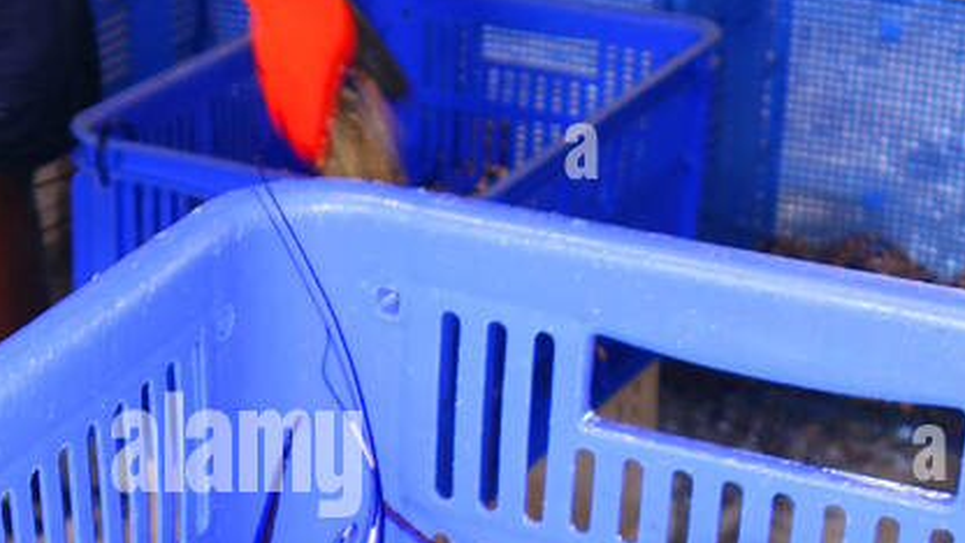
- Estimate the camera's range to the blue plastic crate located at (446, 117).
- 3.80 metres
